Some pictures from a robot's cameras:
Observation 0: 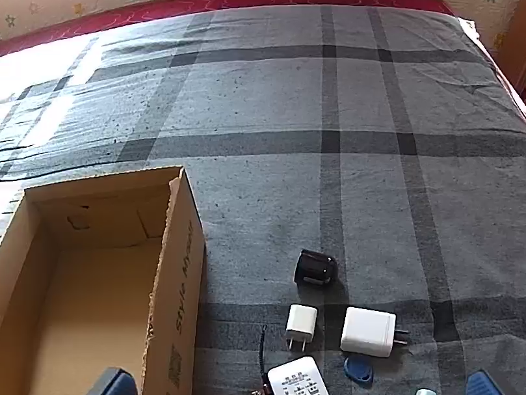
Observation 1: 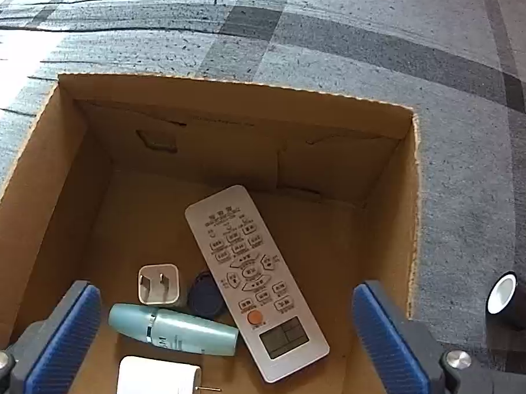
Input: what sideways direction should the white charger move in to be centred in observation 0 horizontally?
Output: left
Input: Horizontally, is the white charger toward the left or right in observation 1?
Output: left
